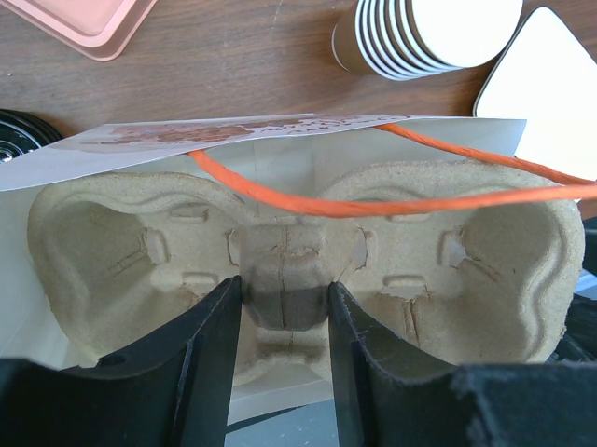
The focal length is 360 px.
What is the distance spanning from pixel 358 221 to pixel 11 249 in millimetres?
140

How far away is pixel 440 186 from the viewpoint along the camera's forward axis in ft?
0.39

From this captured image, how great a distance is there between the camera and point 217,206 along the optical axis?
134 millimetres

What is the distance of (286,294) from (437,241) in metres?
0.08

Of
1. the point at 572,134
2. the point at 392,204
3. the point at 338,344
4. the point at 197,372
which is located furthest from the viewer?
the point at 572,134

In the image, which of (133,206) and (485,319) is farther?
(485,319)

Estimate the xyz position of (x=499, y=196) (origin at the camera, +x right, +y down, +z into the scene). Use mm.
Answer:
(64, -10, 118)

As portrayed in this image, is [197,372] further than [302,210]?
No

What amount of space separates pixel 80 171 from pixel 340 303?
0.10m

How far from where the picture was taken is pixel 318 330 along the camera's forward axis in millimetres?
159

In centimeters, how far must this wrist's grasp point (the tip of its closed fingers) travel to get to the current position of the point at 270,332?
2.7

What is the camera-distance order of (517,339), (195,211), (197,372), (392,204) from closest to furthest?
(197,372)
(392,204)
(517,339)
(195,211)

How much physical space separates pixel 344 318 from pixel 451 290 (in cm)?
9.5

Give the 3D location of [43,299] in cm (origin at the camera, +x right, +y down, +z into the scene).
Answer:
(-10.9, 3.0, 15.0)

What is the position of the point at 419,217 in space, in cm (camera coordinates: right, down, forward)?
(5.3, -0.4, 16.7)

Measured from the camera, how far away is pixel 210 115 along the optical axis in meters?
0.37

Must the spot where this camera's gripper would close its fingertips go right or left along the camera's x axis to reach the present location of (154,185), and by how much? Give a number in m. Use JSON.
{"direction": "left", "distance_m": 0.045}

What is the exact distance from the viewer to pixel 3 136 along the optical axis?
273 millimetres

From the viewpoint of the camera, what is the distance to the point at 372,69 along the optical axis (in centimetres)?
31.5

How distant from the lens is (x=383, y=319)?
0.566ft

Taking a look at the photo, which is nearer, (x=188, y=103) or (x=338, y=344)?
(x=338, y=344)

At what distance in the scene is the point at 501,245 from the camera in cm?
14.7

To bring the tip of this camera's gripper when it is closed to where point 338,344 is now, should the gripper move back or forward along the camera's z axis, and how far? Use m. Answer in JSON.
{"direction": "back", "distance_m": 0.048}

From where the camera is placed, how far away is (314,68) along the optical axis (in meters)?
0.39

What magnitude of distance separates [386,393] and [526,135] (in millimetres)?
522

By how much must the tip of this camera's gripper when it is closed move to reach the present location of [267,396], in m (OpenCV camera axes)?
(-0.009, 0.054, 0.019)

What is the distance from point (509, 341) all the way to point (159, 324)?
16.5 cm
